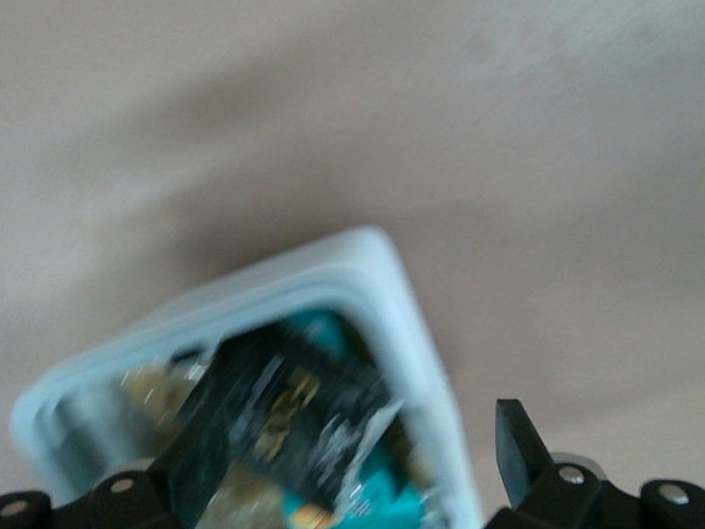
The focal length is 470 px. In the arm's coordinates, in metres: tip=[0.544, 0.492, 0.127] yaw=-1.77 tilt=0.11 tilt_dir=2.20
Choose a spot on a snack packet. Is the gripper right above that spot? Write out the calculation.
Snack packet: pixel (286, 415)
Going straight down, the gripper lands at: (363, 403)
Error right in the picture ≈ -0.027 m
Error up in the picture ≈ -0.003 m
Picture right, in the arm's axes = (cos(yaw), sin(yaw)) = (cos(-1.77), sin(-1.77)) = (-0.198, -0.980)
Picture up, in the arm's axes = (-sin(yaw), cos(yaw)) = (0.980, -0.198)
Move = error right × picture right + error up × picture up = -0.027 × (-0.198, -0.980) + (-0.003) × (0.980, -0.198) = (0.002, 0.027) m
New position = tip + move = (0.544, 0.492) + (0.002, 0.027) = (0.546, 0.519) m
Distance to move = √(0.002² + 0.027²) = 0.027 m
Lined up (within 0.02 m)? 0.027 ≥ 0.02, so no
